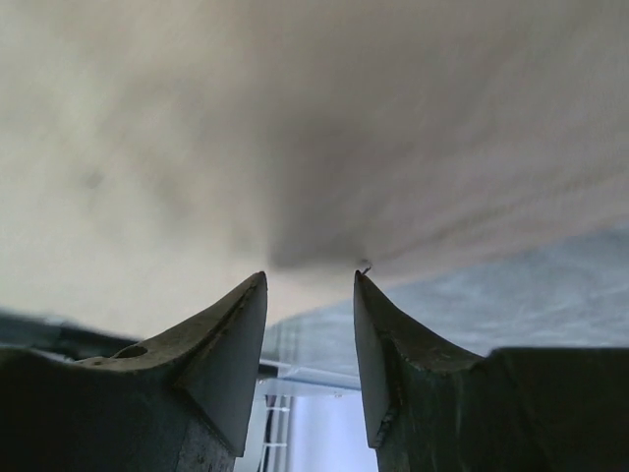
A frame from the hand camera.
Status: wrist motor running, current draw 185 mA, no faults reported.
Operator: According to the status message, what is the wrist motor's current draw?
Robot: 185 mA
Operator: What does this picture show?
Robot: A blurry close-up shows two dark gripper fingers in front of a broad tan, cloth-like surface, with a pale grey area at the lower right.
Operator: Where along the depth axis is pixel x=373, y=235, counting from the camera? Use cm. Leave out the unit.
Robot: 13.1
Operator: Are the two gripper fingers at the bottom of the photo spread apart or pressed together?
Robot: They are spread apart, with a gap between their tips.
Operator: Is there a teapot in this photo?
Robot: No, there is no teapot in view.
